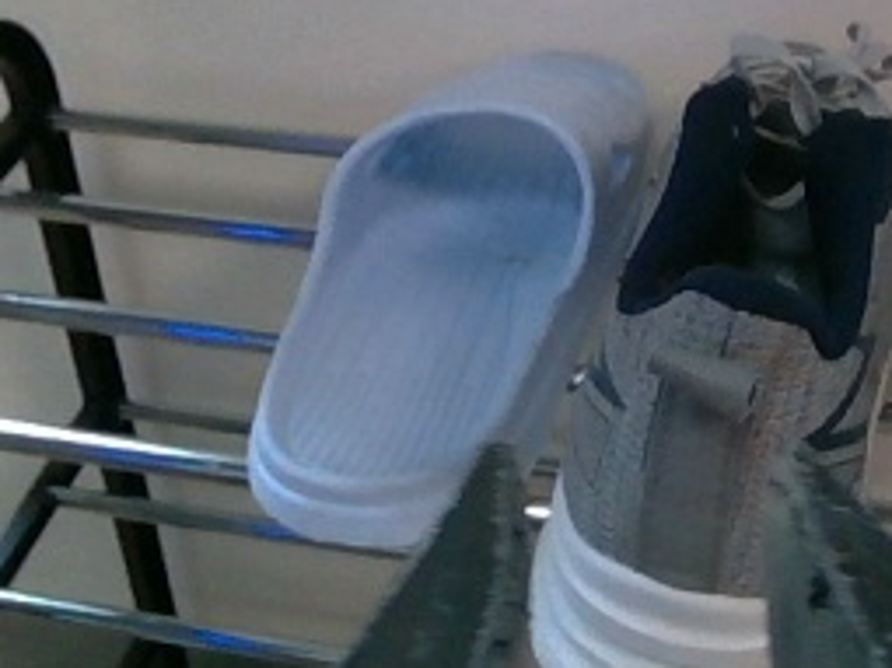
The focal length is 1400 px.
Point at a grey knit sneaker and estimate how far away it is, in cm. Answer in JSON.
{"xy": [767, 285], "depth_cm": 28.2}
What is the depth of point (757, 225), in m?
0.378
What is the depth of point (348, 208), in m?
0.460
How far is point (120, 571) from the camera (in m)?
0.762
